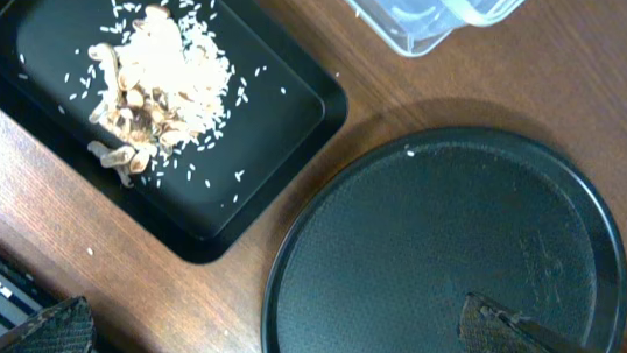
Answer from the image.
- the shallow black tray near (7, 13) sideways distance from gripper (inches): left: 9
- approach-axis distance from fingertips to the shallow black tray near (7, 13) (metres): 0.26
